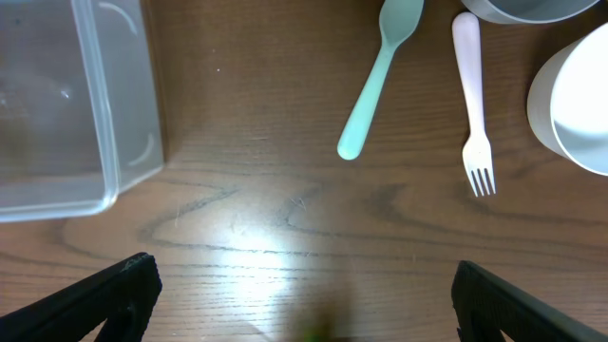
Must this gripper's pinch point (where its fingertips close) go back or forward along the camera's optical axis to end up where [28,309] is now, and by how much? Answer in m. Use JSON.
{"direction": "back", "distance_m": 0.035}

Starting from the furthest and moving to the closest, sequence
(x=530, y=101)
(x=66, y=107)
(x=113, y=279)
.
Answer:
(x=66, y=107), (x=530, y=101), (x=113, y=279)

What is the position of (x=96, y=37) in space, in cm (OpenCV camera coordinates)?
(-18.5, -12.0, 27.6)

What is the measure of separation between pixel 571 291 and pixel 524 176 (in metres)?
0.130

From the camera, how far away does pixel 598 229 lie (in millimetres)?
291

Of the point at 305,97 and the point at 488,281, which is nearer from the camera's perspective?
the point at 488,281

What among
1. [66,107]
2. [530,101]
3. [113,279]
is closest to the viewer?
[113,279]

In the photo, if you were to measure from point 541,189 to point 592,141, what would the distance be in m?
0.058

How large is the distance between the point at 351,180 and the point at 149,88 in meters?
0.205

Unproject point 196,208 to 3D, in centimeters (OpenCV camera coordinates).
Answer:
(-10.3, 3.8, 30.3)

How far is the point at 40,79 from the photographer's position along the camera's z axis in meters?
0.284

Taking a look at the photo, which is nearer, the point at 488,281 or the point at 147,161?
the point at 488,281

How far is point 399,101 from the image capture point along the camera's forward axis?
0.908ft

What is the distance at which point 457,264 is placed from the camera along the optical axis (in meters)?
0.302

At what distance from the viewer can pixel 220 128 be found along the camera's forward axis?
28.8cm

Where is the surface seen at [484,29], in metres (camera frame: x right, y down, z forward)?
(0.158, -0.121, 0.263)

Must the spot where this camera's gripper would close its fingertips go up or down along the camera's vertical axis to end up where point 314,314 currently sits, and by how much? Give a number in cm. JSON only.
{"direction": "down", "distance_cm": 11.5}

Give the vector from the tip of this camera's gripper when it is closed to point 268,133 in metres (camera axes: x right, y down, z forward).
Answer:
(-0.030, -0.069, 0.192)

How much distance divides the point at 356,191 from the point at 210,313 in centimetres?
20.0

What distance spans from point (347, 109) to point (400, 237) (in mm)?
133

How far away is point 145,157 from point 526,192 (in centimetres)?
36.2

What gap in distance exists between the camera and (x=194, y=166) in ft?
0.968

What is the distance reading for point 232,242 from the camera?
30.8 centimetres

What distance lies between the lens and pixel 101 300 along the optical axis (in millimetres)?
71

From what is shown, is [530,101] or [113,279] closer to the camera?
[113,279]

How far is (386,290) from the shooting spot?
311 millimetres

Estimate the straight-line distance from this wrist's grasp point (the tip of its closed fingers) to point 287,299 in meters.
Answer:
0.243
